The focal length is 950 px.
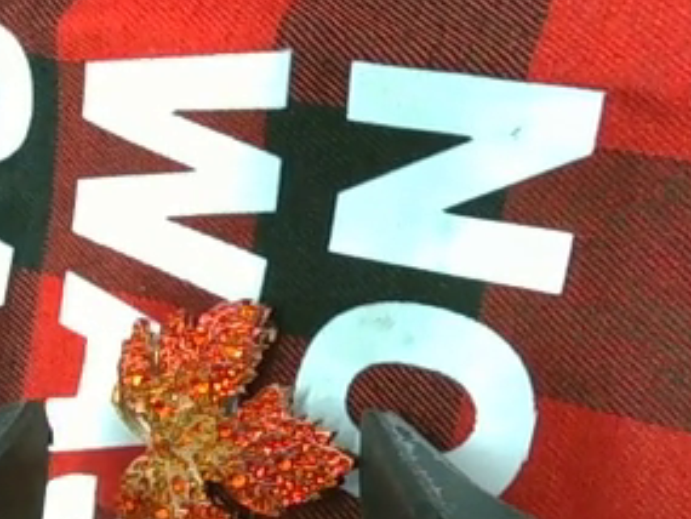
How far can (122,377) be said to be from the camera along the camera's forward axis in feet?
0.508

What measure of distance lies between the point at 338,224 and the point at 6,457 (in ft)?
0.201

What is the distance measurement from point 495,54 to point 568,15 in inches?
0.45

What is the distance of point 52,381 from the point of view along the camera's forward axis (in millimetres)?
162

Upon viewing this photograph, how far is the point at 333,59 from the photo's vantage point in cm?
14.9

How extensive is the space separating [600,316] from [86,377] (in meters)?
0.085

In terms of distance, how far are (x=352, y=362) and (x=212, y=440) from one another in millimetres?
26

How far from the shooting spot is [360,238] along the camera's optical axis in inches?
5.87

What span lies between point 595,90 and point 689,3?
0.017 metres

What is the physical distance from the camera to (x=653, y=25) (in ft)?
0.452

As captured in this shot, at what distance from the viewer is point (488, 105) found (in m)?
0.144

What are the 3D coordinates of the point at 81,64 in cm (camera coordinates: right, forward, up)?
(-4.6, 16.0, 3.4)

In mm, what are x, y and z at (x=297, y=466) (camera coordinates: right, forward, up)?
(-8, 149, -33)

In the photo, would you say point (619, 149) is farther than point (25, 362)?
No

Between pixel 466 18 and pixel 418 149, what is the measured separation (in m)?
0.021

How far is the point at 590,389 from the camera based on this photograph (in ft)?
0.463

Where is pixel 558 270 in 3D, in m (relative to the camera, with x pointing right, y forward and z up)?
(0.031, 0.142, -0.002)

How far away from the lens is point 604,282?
0.141 m

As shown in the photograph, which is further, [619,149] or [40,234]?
[40,234]

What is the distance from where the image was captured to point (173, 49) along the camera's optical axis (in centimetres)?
15.5
